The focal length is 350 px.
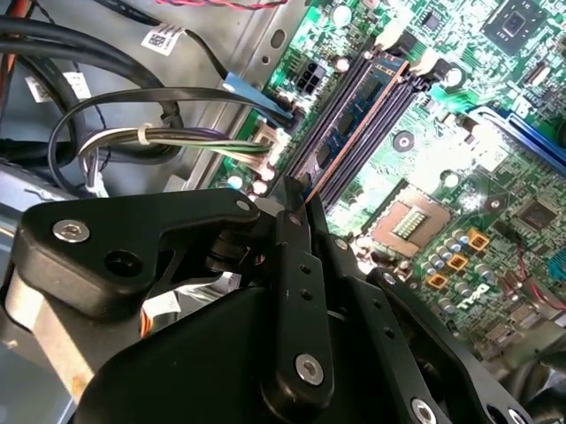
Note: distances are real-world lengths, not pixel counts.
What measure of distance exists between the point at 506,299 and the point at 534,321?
0.025 metres

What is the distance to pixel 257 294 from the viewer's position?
0.085m

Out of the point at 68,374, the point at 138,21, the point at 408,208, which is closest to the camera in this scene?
the point at 68,374

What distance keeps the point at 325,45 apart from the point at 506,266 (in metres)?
0.192

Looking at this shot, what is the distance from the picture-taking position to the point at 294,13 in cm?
17.0

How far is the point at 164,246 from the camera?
8.4 centimetres

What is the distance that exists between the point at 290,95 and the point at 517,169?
0.463 feet

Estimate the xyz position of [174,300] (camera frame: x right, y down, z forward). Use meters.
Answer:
(-0.062, 0.051, 0.201)

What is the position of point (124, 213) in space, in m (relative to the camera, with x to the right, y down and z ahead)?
(-0.036, 0.000, 0.080)

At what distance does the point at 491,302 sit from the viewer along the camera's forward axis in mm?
255

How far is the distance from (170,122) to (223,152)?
0.156 feet

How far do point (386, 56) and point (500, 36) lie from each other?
0.201 feet

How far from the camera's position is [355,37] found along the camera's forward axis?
0.167m

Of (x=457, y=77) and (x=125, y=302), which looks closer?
(x=125, y=302)

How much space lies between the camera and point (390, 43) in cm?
15.4

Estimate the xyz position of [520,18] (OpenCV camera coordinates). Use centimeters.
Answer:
(11.4, -9.2, 16.6)

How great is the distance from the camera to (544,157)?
7.44 inches

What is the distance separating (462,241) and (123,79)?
0.721ft

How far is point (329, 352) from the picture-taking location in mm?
68

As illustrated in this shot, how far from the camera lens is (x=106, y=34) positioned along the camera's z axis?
17.5cm

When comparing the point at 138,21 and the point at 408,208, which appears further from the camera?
the point at 408,208

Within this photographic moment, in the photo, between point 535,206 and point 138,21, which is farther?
point 535,206

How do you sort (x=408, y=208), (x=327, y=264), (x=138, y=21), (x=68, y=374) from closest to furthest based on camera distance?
(x=68, y=374)
(x=327, y=264)
(x=138, y=21)
(x=408, y=208)
